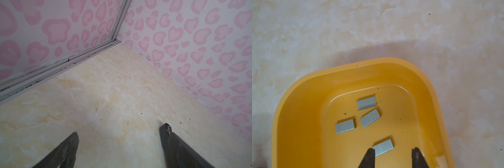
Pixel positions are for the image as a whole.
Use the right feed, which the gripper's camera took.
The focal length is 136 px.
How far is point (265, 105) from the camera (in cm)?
20.8
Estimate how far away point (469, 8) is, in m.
0.214
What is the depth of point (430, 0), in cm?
22.1
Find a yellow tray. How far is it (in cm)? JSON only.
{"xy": [300, 124], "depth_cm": 15.8}
